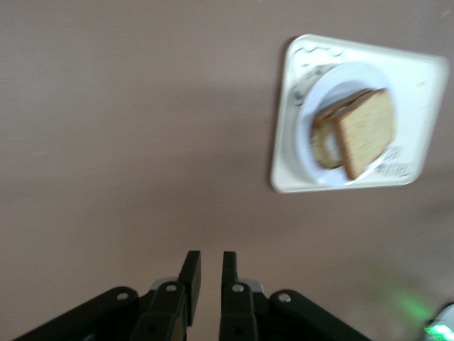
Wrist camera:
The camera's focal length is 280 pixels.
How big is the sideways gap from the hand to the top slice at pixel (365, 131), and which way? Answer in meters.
Right 0.246 m
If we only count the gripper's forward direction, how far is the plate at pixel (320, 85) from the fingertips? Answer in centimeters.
About 33.4 cm
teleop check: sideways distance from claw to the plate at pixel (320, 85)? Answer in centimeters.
Right 16.9 cm
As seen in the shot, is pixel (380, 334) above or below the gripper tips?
Below
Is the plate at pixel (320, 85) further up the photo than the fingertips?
Yes
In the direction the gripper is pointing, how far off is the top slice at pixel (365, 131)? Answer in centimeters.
About 32.1 cm
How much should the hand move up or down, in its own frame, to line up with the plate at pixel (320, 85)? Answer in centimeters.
Up 18.8 cm
